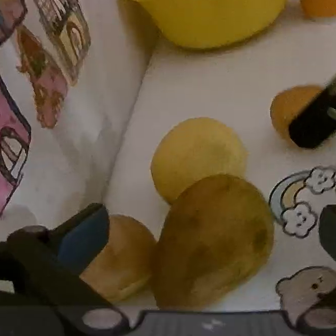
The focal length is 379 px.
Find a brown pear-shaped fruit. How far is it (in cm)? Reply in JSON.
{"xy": [215, 240], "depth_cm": 15.2}
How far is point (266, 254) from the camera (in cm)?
16.3
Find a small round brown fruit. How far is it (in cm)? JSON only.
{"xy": [119, 265], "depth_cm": 16.2}
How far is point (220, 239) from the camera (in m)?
0.15
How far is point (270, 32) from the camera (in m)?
0.44
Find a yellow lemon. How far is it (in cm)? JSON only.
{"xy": [198, 158], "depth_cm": 20.4}
